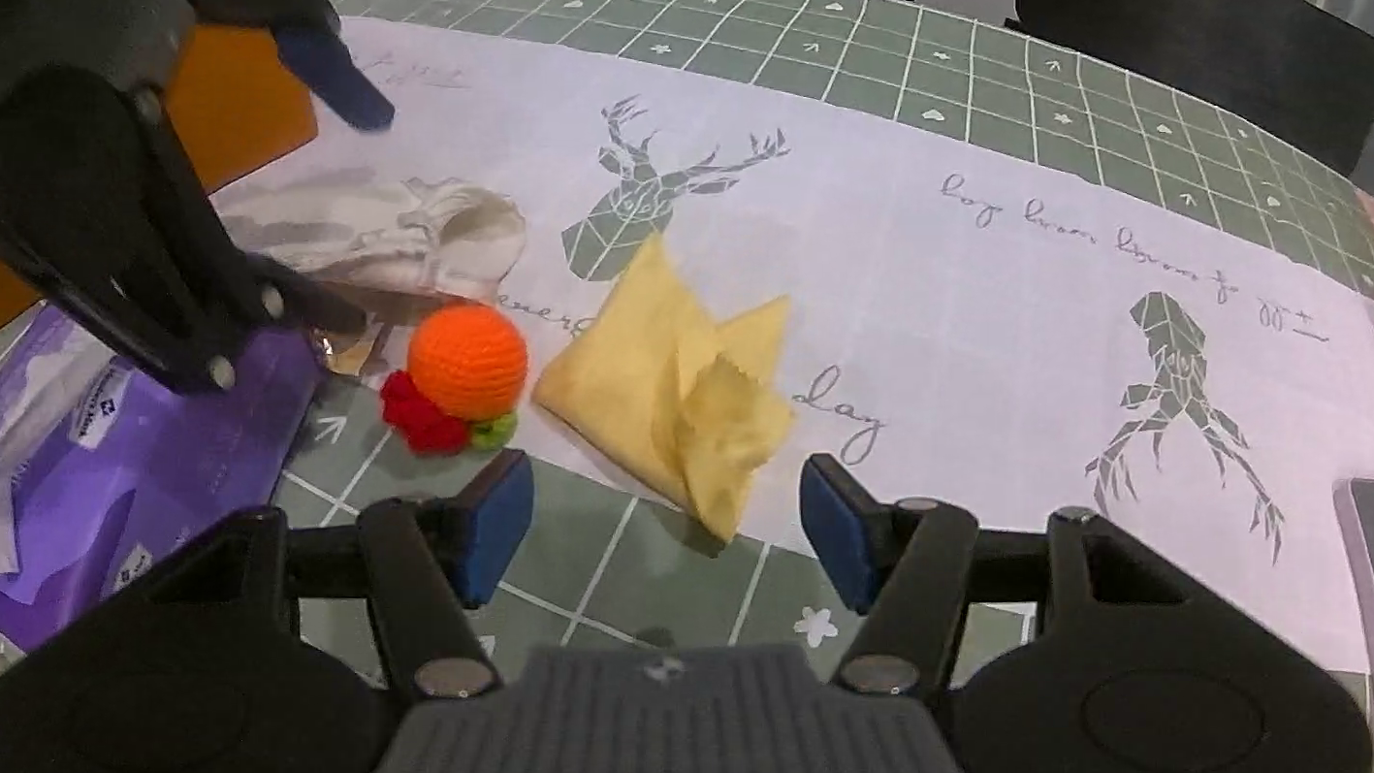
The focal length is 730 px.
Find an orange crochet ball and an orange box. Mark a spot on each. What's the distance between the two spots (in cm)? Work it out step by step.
Orange crochet ball: pixel (467, 361), depth ≈ 22.7 cm
Orange box: pixel (236, 107), depth ≈ 33.7 cm
Offset in the image plane ≈ 21.4 cm
Depth offset = 33.7 - 22.7 = 11.0 cm
Total distance = sqrt(offset in the image plane^2 + depth offset^2) = sqrt(21.4^2 + 11.0^2) = 24.1 cm
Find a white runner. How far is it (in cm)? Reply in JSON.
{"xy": [1001, 335], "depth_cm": 29.9}
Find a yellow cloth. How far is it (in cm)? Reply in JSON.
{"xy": [672, 392], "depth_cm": 25.4}
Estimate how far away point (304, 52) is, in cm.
19.7
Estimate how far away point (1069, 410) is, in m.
0.268
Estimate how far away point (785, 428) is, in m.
0.235
